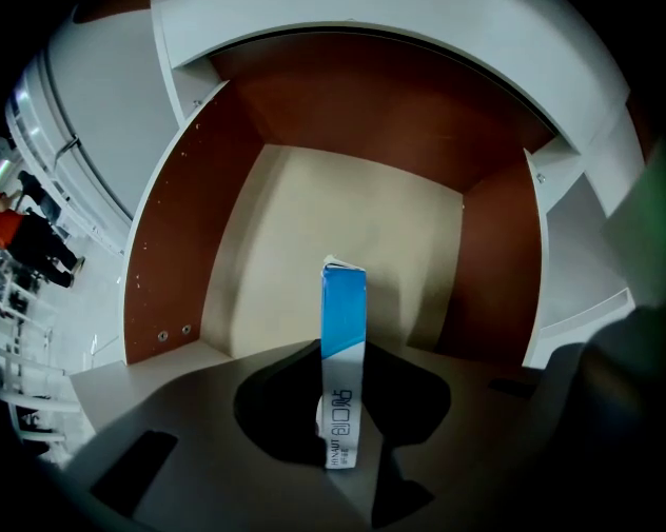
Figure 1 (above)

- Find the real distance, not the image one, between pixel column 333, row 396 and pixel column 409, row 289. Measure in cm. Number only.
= 12.9
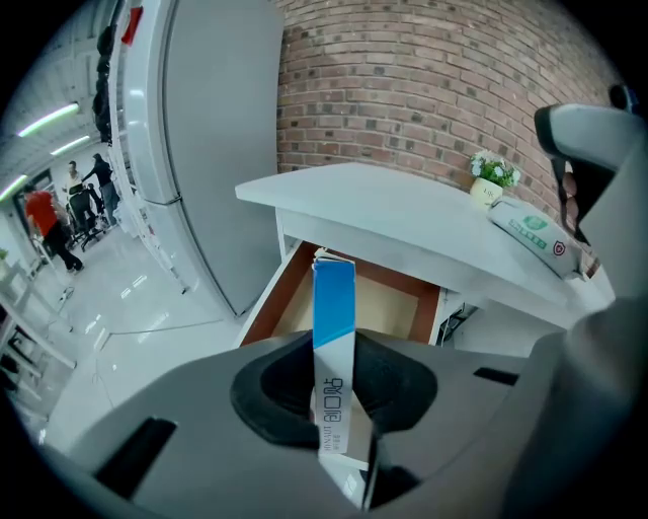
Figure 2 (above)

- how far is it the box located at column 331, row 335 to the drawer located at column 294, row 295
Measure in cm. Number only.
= 30.1
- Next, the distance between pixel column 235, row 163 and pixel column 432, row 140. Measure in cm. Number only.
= 74.8
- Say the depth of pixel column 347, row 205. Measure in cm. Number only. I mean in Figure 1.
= 17.4
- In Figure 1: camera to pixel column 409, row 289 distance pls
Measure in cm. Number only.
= 16.4
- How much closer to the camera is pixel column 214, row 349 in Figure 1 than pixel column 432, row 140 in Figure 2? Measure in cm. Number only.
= 26.3
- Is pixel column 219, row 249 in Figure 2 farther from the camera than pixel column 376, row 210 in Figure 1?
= Yes.
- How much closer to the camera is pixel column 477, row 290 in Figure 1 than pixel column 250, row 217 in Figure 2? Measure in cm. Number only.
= 51.8
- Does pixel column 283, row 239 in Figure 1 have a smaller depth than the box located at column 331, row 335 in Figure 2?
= No.
